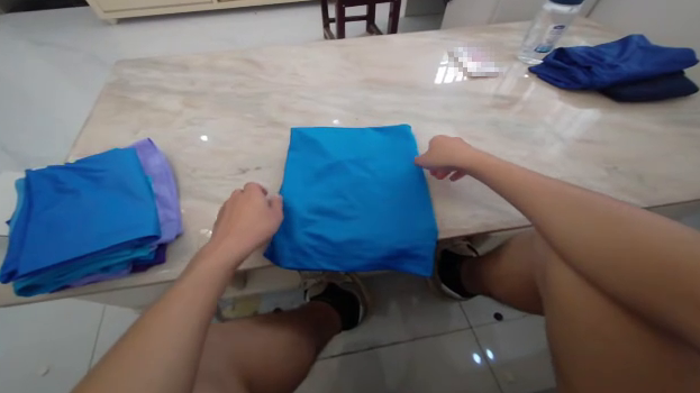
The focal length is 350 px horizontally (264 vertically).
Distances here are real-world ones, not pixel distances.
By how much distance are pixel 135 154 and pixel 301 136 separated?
10.71 inches

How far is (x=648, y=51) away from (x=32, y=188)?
1168 mm

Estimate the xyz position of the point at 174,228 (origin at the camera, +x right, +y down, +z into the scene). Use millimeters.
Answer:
(-256, 57, 540)

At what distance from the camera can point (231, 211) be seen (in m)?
0.451

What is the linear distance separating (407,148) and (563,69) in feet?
1.507

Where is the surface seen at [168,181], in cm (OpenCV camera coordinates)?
(-29.8, -3.3, 57.5)

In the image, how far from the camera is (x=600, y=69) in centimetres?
68.0

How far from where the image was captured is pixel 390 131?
0.637 meters

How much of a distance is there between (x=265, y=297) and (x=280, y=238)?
450mm

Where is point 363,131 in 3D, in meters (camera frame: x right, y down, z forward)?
(0.025, -0.156, 0.628)

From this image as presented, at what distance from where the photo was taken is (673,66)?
673 millimetres

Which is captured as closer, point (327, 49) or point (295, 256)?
point (295, 256)

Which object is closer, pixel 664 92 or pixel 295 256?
pixel 295 256

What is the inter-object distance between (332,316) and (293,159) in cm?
35.5

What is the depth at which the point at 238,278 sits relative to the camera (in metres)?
0.855

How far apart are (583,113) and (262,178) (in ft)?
2.107

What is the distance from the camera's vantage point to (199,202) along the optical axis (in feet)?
1.899

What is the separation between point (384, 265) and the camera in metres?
0.525

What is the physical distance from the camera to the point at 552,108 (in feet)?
2.256

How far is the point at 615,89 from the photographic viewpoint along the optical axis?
700mm
